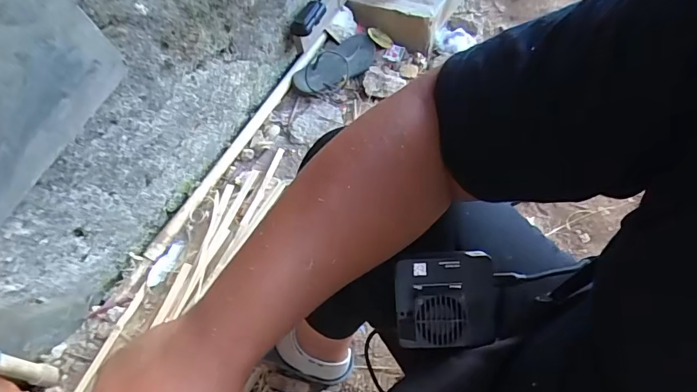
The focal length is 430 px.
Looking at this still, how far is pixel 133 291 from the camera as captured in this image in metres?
0.774

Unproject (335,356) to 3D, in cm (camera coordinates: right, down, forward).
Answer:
(-1.9, 24.1, 64.2)

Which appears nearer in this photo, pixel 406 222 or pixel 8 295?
pixel 406 222

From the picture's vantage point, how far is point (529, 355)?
1.050 feet

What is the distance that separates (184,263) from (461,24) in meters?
0.897

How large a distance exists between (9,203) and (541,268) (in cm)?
66.3

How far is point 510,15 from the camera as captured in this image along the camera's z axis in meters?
1.249

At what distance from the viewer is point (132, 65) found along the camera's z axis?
655 millimetres

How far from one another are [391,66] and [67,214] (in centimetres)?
76.2

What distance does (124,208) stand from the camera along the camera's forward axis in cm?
74.6

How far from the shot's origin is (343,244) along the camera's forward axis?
0.280 metres

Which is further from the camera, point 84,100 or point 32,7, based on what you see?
point 84,100

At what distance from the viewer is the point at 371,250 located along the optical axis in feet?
0.966

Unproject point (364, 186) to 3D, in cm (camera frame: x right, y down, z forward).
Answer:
(1.0, -0.6, 28.2)

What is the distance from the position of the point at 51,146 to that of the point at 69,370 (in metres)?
0.377

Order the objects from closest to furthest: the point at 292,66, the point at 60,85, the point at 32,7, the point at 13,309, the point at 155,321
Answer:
the point at 32,7 → the point at 60,85 → the point at 13,309 → the point at 155,321 → the point at 292,66

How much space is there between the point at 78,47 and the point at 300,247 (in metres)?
0.489

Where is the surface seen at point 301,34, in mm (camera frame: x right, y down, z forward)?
(-105, -359, 951)

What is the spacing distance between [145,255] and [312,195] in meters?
0.640

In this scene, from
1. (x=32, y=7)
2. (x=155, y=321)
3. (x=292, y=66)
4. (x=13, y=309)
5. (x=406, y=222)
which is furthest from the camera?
(x=292, y=66)

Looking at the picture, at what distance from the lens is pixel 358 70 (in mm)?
1027

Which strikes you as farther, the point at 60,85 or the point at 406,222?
the point at 60,85

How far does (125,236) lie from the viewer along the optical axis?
30.32 inches
